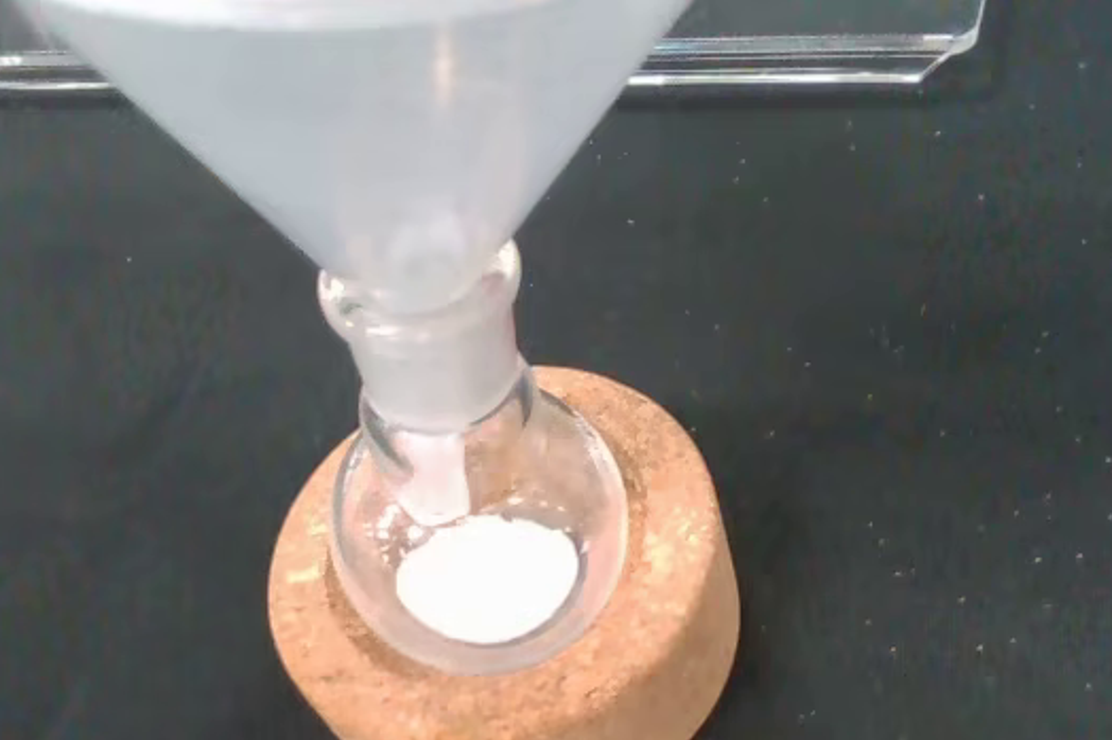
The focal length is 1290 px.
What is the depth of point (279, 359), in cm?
30.3
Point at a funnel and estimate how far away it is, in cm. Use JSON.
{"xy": [368, 124], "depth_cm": 11.3}
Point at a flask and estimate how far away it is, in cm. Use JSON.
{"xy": [470, 529], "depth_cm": 20.5}
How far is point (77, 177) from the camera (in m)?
0.368
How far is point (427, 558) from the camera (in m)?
0.208
